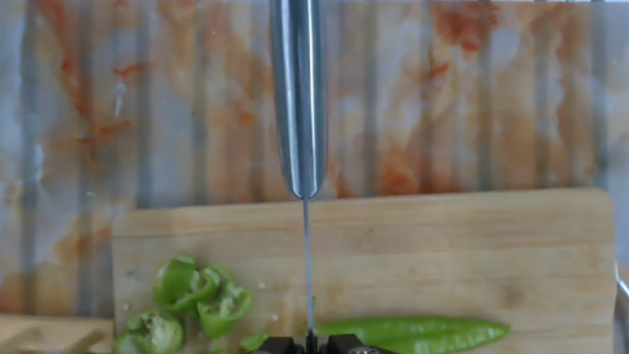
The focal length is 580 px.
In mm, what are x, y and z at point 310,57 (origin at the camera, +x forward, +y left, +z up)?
(159, 1, 32)

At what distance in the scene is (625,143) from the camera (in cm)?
41.0

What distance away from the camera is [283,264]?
39.3 cm

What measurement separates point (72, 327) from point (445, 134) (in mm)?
290

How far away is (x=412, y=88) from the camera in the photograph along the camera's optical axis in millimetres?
413

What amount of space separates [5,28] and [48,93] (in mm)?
55

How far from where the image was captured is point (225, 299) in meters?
0.375

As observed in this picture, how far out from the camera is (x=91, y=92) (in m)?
0.416

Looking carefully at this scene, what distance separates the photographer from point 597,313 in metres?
0.390

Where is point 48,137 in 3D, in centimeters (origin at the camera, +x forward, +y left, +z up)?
(41.5, 18.9, 2.8)

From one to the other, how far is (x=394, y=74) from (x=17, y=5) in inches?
10.71

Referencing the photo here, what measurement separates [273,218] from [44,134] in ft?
0.572

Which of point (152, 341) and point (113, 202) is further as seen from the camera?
point (113, 202)

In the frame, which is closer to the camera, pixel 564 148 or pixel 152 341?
pixel 152 341

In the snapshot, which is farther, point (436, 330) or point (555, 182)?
point (555, 182)

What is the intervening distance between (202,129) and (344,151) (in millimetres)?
102

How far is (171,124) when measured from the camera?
41.4cm

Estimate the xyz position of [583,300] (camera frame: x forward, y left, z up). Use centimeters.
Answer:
(39.0, -18.1, -8.3)

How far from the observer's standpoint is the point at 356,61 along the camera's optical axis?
41.5 cm

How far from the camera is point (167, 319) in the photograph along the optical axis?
0.379 metres

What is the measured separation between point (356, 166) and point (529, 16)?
6.35 inches
